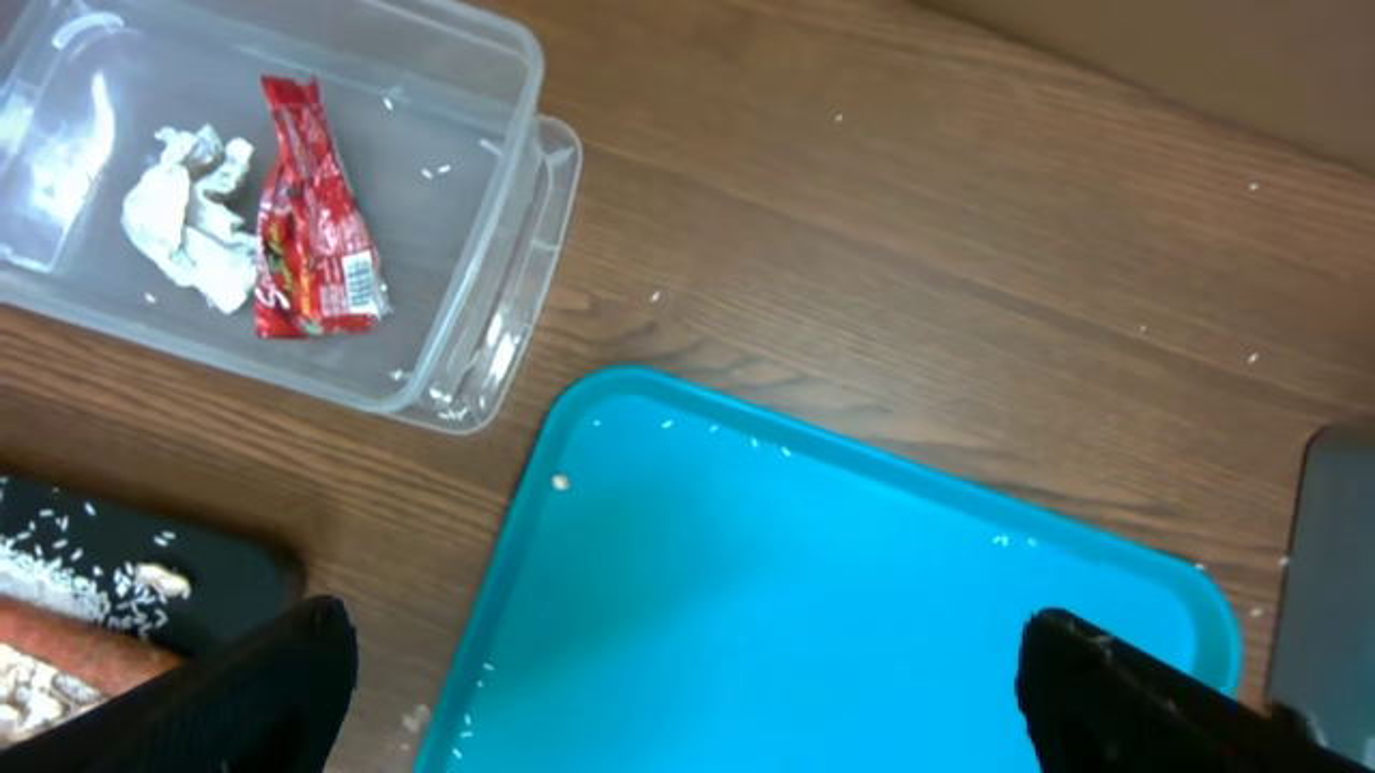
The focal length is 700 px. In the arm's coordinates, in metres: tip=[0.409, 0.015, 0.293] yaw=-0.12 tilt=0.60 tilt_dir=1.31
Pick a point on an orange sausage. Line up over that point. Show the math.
Orange sausage: pixel (102, 655)
Where the gripper would land: (637, 524)
Offset right in the image ≈ -0.259 m
Offset up in the image ≈ -0.063 m
Image right, in the arm's axes = (cos(yaw), sin(yaw)) = (cos(-0.12), sin(-0.12)) = (0.993, -0.120)
Image up, in the arm's axes = (-sin(yaw), cos(yaw)) = (0.120, 0.993)
Move = offset right · image right + offset up · image up = -0.259 · (0.993, -0.120) + (-0.063) · (0.120, 0.993) = (-0.265, -0.031) m
Target = tip + move = (0.409, 0.015) + (-0.265, -0.031) = (0.144, -0.016) m
Length of the move = √((-0.265)² + (-0.031)²) = 0.267 m
Already lined up (within 0.02 m)? 0.267 ≥ 0.02, so no
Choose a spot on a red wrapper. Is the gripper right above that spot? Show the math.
Red wrapper: pixel (316, 293)
Where the gripper would land: (637, 524)
Offset right in the image ≈ -0.175 m
Offset up in the image ≈ 0.122 m
Image right, in the arm's axes = (cos(yaw), sin(yaw)) = (cos(-0.12), sin(-0.12)) = (0.993, -0.120)
Image up, in the arm's axes = (-sin(yaw), cos(yaw)) = (0.120, 0.993)
Move = offset right · image right + offset up · image up = -0.175 · (0.993, -0.120) + 0.122 · (0.120, 0.993) = (-0.159, 0.142) m
Target = tip + move = (0.409, 0.015) + (-0.159, 0.142) = (0.250, 0.157) m
Length of the move = √((-0.159)² + 0.142²) = 0.213 m
Lined up (within 0.02 m)? 0.213 ≥ 0.02, so no
